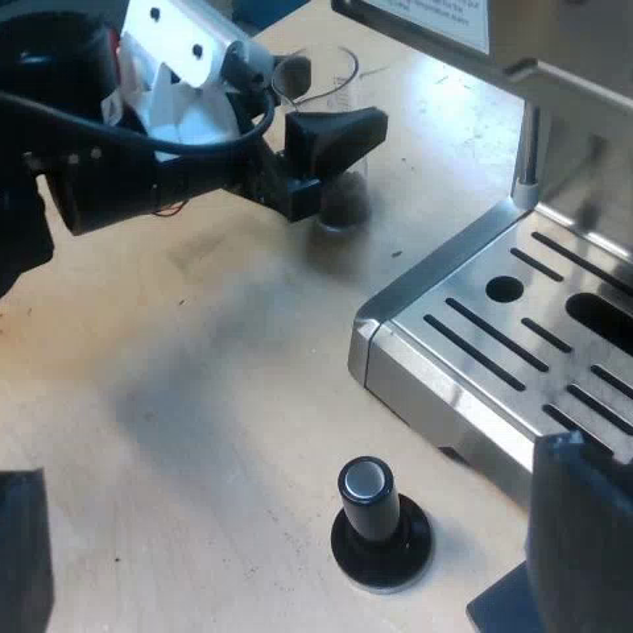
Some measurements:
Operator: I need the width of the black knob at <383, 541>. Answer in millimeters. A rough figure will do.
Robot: Approximately 47 mm
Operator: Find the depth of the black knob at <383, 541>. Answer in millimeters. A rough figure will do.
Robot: Approximately 379 mm
